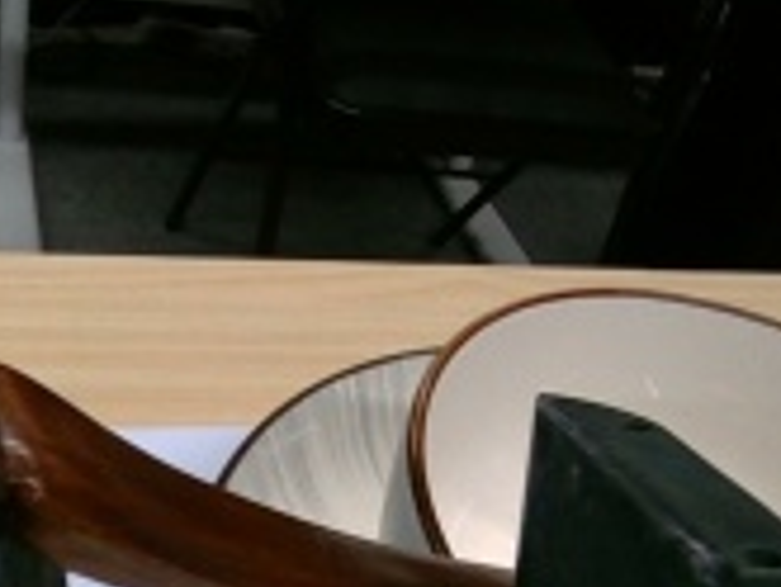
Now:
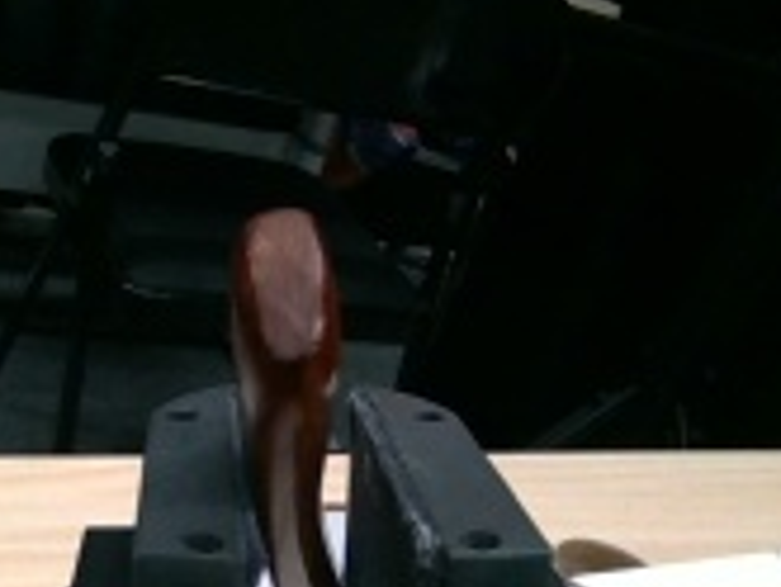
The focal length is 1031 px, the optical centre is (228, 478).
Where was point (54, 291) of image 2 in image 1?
[252, 115]
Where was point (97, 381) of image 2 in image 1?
[294, 209]
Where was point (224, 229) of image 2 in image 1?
[438, 41]
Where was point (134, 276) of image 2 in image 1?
[341, 93]
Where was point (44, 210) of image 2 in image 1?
[241, 30]
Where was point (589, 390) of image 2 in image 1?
out of view
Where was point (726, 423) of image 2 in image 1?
out of view
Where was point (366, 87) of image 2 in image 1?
out of view
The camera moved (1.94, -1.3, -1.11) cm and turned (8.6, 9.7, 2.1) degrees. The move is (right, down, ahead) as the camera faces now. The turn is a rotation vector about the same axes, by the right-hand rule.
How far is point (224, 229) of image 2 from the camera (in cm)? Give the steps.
In image 1: (438, 41)
Lens distortion: small
With the camera's turn undone = (438, 41) rotated by (-8.6, -9.7, -2.1) degrees = (242, 216)
Parallax in x = 242 − 224 = 18 px
Pixels from centre = 242 − 228 = 14 px
Depth = (focal length × move right − pixels from centre × move ahead) / parallax = (1031 × 1.94 − 14 × (-1.11)) / 18 = (2000.14 − (-15.54)) / 18 = 2015.68 / 18 = 112.0 cm
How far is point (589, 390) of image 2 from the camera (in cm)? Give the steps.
In image 1: out of view, so can't triangulate
Estimated depth ≈ 146.3 cm
